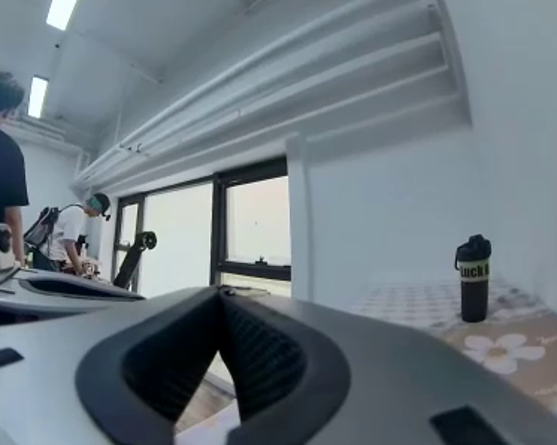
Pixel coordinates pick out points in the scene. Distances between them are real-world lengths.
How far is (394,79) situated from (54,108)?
531.6cm

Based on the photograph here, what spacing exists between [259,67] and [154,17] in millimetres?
1869

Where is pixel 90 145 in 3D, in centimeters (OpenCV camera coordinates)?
(-414.8, -158.2, 363.3)

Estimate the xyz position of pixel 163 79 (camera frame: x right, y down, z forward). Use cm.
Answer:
(-148.3, -189.8, 231.7)

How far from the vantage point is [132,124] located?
2.717 metres

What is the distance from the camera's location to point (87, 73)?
204.3 centimetres

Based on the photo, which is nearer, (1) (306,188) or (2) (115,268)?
(1) (306,188)

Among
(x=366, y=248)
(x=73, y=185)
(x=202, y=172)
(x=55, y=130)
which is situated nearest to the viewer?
(x=366, y=248)

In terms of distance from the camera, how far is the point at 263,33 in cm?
148.5

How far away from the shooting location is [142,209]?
316.5 cm

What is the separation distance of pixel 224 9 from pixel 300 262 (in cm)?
251.8

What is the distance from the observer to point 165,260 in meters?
2.758

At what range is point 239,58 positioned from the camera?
1.607 m

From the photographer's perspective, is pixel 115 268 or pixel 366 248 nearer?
pixel 366 248

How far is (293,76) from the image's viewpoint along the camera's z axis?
114.7cm

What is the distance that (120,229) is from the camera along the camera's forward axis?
11.904 ft

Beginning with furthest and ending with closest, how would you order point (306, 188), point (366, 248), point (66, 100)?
point (66, 100) > point (306, 188) > point (366, 248)

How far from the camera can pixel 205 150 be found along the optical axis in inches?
77.97

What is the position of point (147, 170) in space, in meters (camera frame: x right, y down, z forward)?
(-1.752, -0.653, 2.600)

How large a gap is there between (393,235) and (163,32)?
2958 mm

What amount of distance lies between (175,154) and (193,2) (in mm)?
1709

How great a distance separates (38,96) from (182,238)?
2946 mm

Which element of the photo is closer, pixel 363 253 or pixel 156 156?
pixel 363 253
